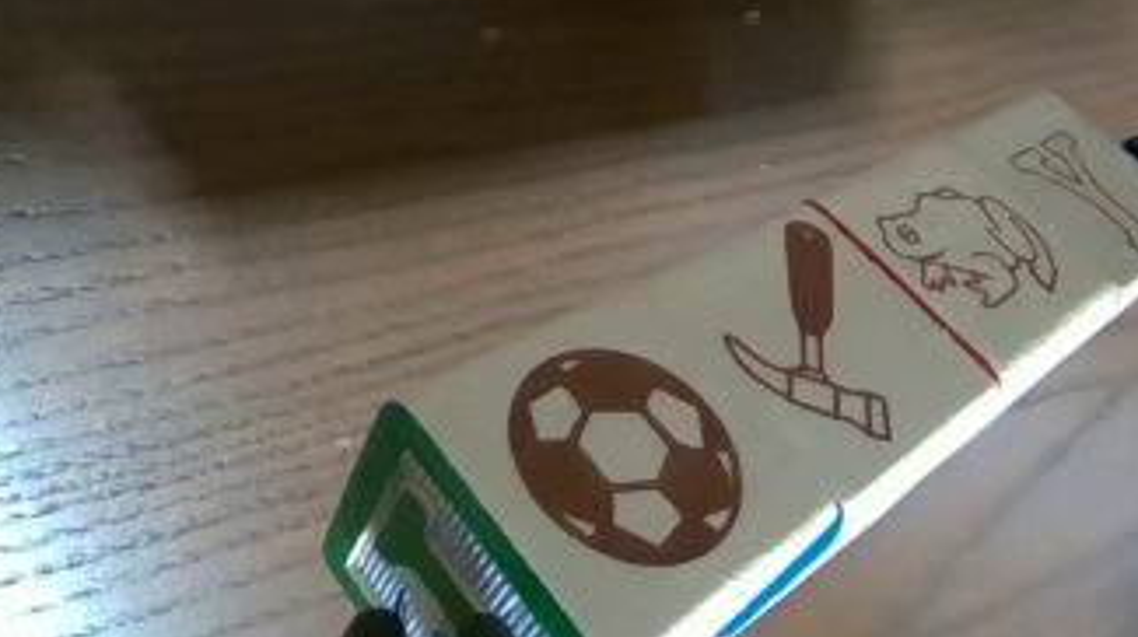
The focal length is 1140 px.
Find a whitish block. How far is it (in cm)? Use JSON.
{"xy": [621, 477], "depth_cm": 9.5}
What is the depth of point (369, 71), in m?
0.139
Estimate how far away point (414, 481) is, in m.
0.095
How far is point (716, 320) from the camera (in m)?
0.110
